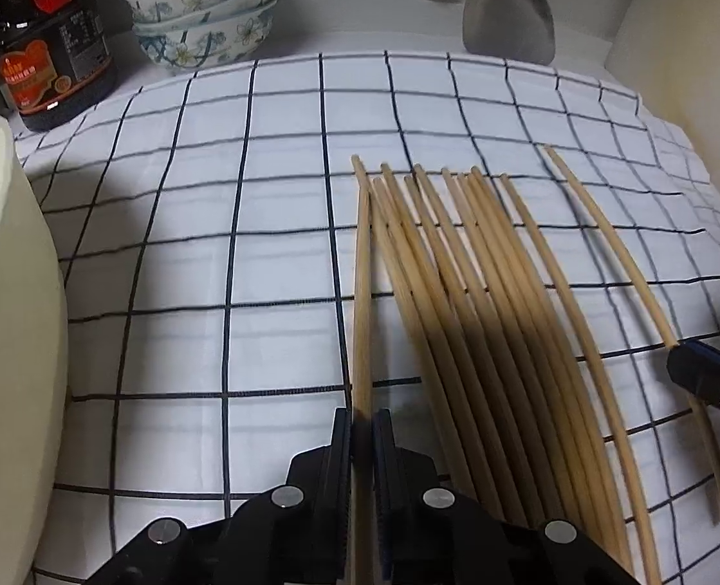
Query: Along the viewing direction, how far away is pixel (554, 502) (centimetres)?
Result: Somewhere near 12.0 cm.
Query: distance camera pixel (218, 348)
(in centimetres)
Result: About 15.0 cm.
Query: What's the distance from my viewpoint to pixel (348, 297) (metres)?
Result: Approximately 0.167 m.
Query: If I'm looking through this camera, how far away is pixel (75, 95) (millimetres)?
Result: About 233 mm from the camera.
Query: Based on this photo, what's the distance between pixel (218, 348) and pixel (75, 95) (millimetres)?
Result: They're about 272 mm apart.
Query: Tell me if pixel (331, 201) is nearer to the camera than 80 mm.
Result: no
